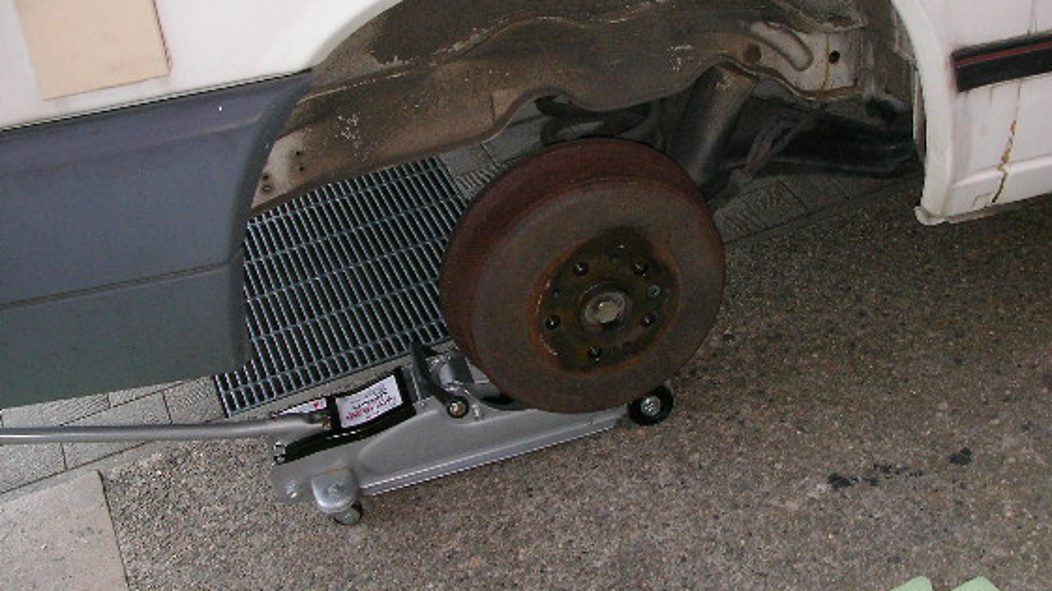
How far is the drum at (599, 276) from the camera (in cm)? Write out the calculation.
Opposite edges: (440, 276), (725, 276)
True size ≈ 30.4 cm
Apparent size = 725 − 440 = 285 px
Focal length ≈ 1320 px
Depth = focal length × true size ÷ apparent size = 1320 × 30.4 ÷ 285 = 140.8 cm
